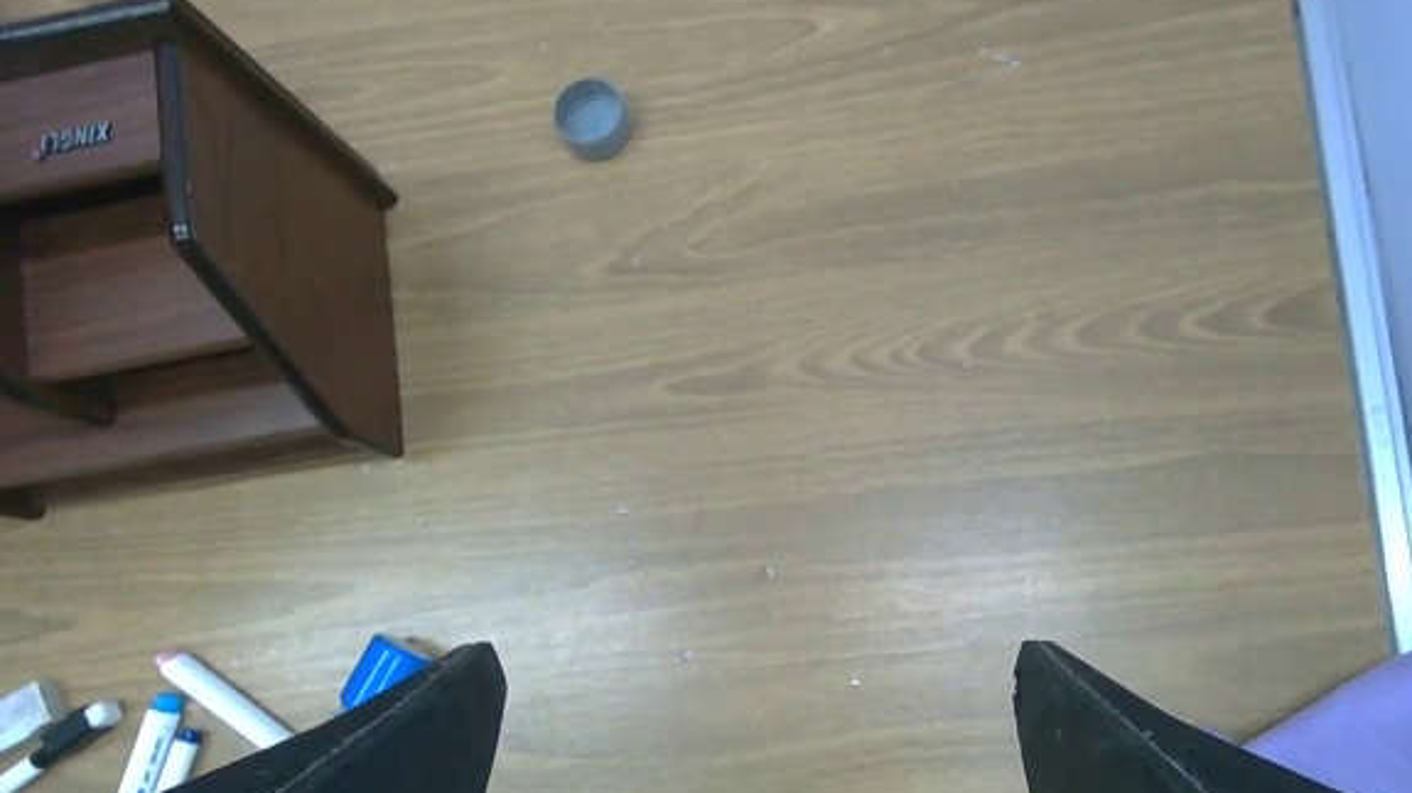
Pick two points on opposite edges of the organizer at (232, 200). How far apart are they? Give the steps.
Physical size ≈ 17.2 cm
Edge pixels: (191, 3), (201, 462)
Size in pixels = sqrt((201 - 191)^2 + (462 - 3)^2) = 459 px
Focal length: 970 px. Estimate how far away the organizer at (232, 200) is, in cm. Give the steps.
Distance from the camera = focal length * physical size / size in pixels = 970 * 17.2 / 459 = 36.3 cm
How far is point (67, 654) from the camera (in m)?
0.434
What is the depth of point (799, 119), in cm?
43.6
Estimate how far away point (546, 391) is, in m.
0.429
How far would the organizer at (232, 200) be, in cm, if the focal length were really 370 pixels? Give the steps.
Distance from the camera = focal length * physical size / size in pixels = 370 * 17.2 / 459 = 13.9 cm
